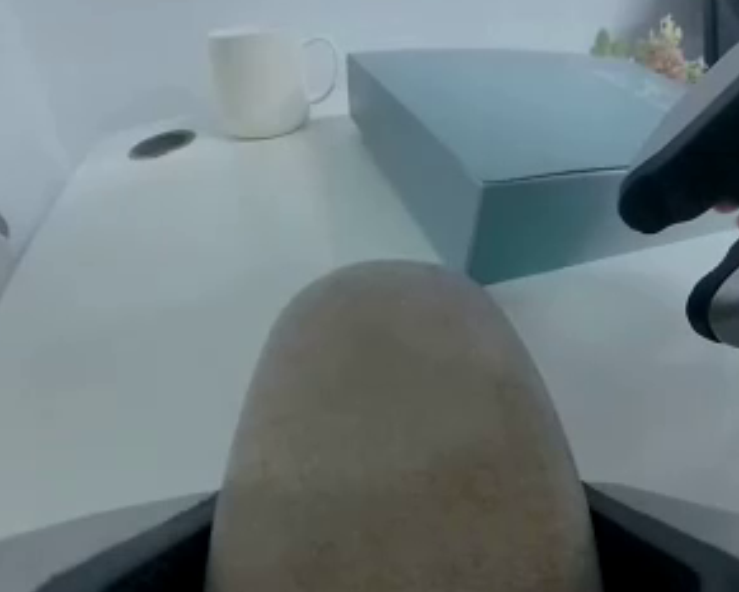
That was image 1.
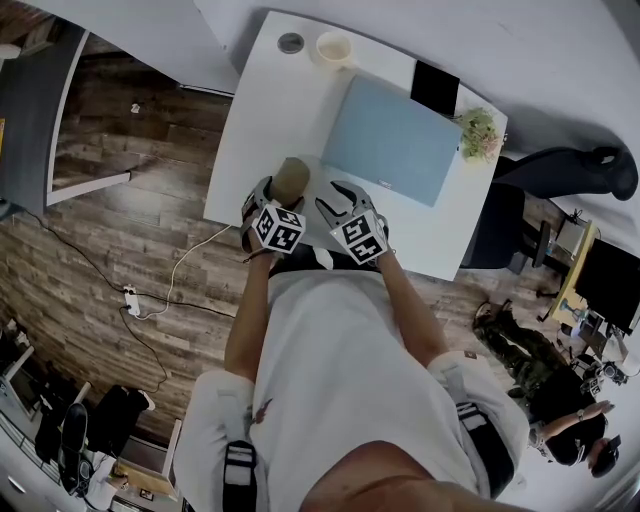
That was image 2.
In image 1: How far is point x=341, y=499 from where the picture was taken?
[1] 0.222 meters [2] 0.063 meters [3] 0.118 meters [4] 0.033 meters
2

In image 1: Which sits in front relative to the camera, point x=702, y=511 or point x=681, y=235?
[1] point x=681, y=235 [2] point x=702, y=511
2

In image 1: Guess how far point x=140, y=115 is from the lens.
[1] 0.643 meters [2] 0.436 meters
2

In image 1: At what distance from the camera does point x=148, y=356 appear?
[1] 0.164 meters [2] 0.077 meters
1

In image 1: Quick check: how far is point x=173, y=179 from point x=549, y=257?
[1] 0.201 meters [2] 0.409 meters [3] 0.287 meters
3

